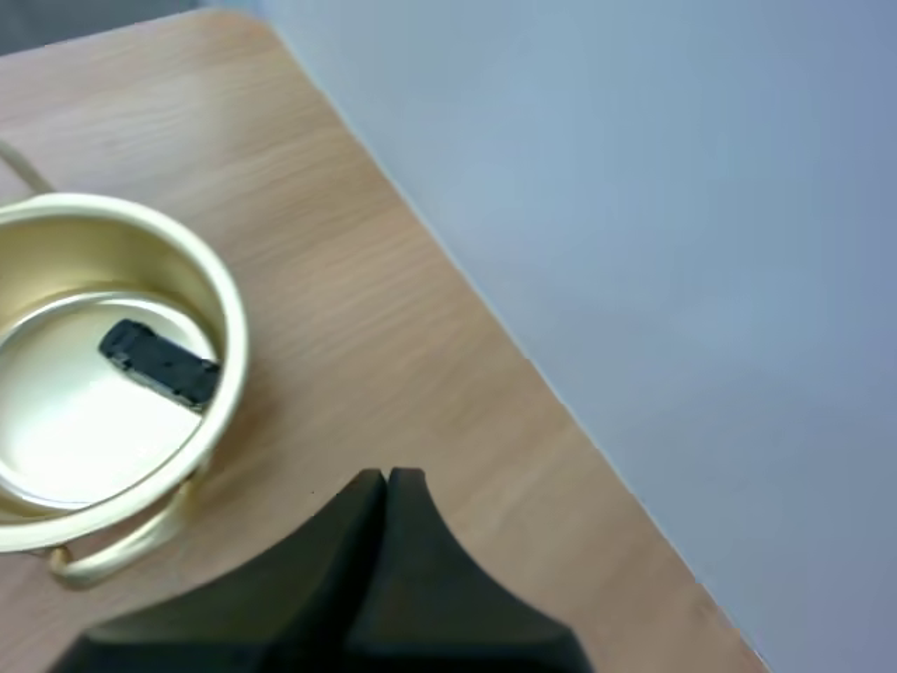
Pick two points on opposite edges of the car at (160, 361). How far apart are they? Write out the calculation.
True span ≈ 2.8 cm
Edge pixels: (147, 388), (171, 341)
Apparent span = √((171 - 147)² + (388 - 341)²) = 53 px
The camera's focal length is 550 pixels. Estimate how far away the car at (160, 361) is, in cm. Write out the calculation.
Distance = focal length × true span / apparent span = 550 × 2.8 / 53 = 29.1 cm
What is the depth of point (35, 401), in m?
0.285
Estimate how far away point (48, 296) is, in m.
0.298
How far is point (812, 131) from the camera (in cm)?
15.1
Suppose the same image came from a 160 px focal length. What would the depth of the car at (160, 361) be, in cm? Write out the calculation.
Distance = focal length × true span / apparent span = 160 × 2.8 / 53 = 8.5 cm
